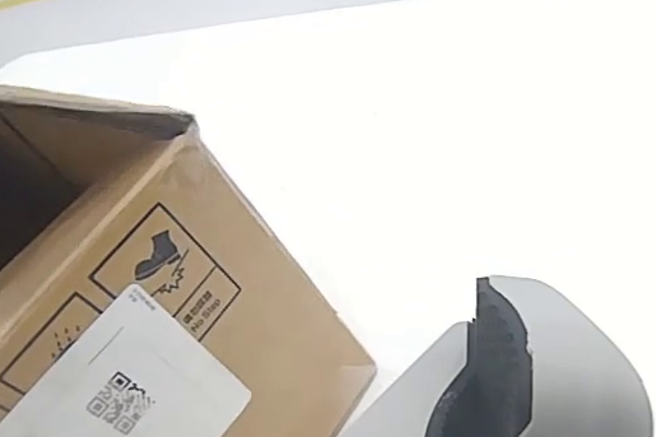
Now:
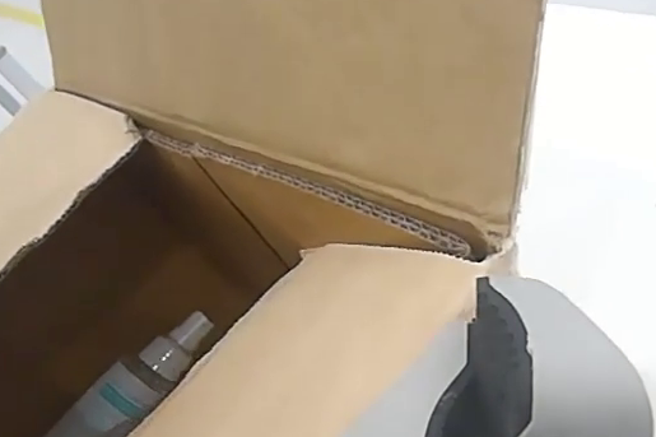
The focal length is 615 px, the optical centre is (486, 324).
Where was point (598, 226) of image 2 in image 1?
[295, 143]
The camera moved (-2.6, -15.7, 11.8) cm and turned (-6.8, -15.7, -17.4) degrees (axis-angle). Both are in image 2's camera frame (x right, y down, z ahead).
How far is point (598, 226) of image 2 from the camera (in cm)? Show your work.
In image 1: (295, 143)
Lens distortion: small
Without the rotation = (295, 143) rotated by (6.8, 15.7, 17.4) degrees = (536, 44)
Shift in y = 44 - 226 = -182 px
Pixels from centre = 44 - 324 = -280 px
Depth = (focal length × move down - pixels from centre × move ahead) / shift = (615 × (-15.7) - (-280) × 11.8) / (-182) = (-9655.5 - (-3304)) / (-182) = -6351.5 / (-182) = 34.9 cm
